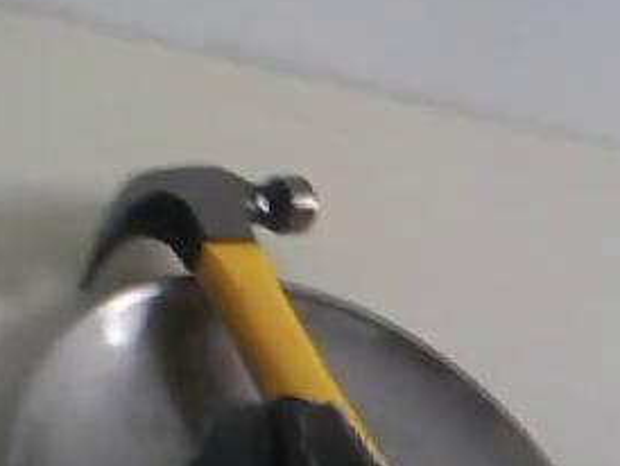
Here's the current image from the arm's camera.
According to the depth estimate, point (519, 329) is 48.6 cm from the camera.
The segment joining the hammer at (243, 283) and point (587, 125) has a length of 32.7 cm.
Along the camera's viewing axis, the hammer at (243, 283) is 37.5 cm out.
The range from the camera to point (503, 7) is 56.5 cm.
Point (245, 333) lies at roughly 36.4 cm from the camera.
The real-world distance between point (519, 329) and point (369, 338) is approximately 9.4 cm.
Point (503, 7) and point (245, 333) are 27.6 cm apart.
